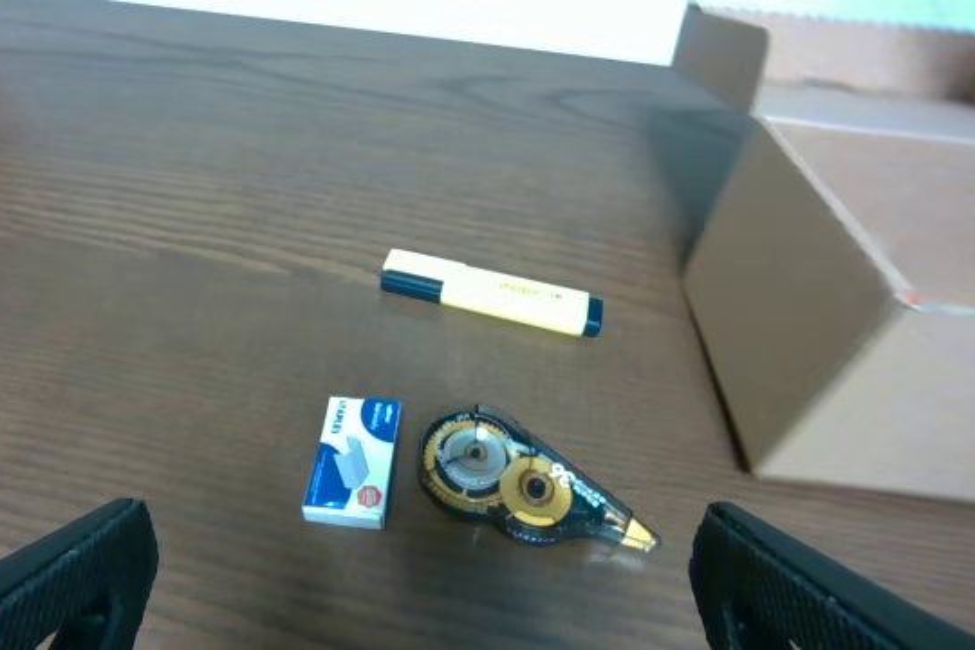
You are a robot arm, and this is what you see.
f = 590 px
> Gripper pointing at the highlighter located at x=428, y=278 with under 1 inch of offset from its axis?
no
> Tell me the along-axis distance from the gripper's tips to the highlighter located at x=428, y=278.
approximately 0.217 metres
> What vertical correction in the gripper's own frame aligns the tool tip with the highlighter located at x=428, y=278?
0.041 metres down
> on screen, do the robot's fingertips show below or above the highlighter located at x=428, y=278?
below
